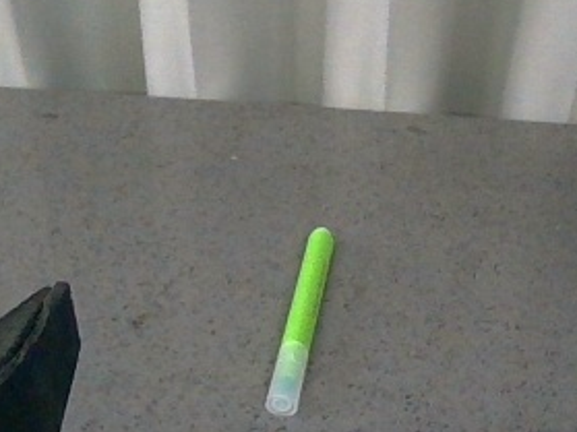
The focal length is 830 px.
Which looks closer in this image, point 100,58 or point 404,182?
point 404,182

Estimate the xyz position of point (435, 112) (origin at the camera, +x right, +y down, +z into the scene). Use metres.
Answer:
(0.122, -0.086, 0.678)

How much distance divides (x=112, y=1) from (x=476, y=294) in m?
0.383

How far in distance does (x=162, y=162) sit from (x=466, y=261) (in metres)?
0.228

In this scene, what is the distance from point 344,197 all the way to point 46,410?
0.473m

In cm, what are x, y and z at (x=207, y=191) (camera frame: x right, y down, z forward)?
(-5.4, -1.8, 56.6)

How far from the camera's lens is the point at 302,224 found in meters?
0.537

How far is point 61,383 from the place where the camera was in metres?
0.099

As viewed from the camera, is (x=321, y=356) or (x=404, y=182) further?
(x=404, y=182)

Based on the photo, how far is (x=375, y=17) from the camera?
1.996ft

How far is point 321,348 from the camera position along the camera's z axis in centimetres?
44.8

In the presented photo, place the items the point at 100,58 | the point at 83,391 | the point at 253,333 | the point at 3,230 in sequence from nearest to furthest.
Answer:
the point at 83,391
the point at 253,333
the point at 3,230
the point at 100,58

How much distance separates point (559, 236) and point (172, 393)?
267 millimetres

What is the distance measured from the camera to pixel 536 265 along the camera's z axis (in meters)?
0.505

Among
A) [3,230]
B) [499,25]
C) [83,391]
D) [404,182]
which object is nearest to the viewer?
[83,391]

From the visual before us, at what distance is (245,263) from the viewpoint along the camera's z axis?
0.503m

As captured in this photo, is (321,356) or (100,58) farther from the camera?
(100,58)

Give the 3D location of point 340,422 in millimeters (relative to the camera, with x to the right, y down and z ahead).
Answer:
(26, 99, 408)

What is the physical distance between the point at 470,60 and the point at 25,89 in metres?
0.365

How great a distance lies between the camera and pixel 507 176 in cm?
58.8

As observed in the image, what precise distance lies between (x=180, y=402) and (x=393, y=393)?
10.6 cm

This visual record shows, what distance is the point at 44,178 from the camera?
57.5 centimetres

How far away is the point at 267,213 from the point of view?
545 millimetres
